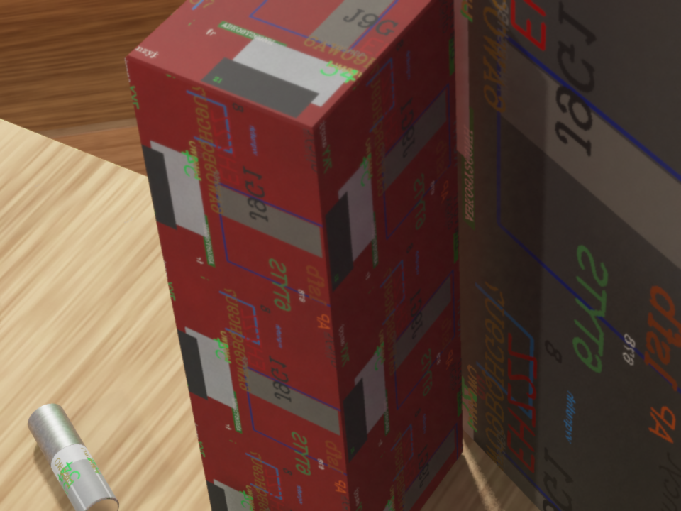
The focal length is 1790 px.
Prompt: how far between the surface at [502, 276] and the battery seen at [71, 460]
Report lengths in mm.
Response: About 174 millimeters.

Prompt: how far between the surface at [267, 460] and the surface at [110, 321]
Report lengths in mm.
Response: About 142 millimeters.

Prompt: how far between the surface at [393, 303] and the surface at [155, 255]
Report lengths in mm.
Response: About 205 millimeters.

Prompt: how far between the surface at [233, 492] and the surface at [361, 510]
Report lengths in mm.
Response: About 52 millimeters.

